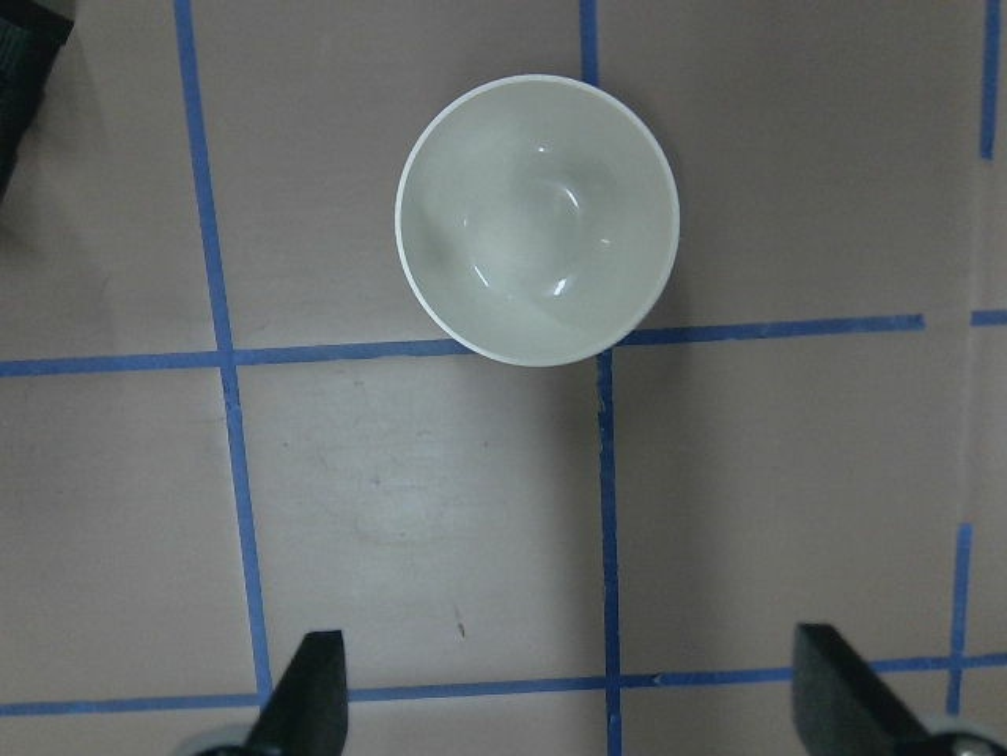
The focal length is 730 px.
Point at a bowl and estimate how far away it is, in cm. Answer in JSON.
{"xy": [537, 203], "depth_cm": 45.6}
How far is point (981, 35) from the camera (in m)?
0.436
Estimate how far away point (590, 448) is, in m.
0.480
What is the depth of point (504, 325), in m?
0.440
